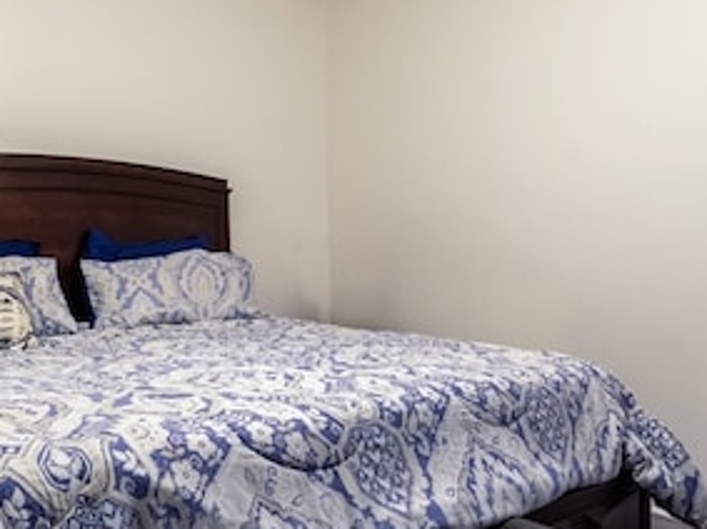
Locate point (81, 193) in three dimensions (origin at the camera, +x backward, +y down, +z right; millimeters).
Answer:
(-3367, -303, -1169)

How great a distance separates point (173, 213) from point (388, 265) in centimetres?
115

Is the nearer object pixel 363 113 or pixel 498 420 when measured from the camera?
pixel 498 420

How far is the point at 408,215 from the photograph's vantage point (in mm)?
4069

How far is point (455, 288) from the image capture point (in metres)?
3.85

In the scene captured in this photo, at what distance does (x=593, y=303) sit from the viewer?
131 inches

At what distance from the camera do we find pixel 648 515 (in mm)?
2387

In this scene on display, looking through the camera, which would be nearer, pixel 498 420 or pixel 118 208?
pixel 498 420

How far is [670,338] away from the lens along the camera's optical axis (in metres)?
3.11

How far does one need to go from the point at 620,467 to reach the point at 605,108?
1.56m

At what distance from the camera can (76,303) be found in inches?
129

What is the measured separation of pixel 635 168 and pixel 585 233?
320 millimetres

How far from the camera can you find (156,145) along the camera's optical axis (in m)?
3.76

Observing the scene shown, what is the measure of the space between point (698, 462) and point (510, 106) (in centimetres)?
162

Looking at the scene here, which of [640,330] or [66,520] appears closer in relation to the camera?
[66,520]

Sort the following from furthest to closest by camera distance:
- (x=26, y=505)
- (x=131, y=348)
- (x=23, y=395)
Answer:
1. (x=131, y=348)
2. (x=23, y=395)
3. (x=26, y=505)

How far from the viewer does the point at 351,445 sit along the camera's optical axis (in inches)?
66.0

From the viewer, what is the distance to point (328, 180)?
14.8ft

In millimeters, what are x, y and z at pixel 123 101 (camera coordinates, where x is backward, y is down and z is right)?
(-3635, -749, -1061)

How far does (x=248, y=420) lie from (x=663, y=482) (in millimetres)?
1304

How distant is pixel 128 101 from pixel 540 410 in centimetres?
243

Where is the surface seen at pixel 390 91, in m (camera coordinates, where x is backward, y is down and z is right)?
(-4.14, -0.88, 0.18)

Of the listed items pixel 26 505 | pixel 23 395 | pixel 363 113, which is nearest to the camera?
pixel 26 505
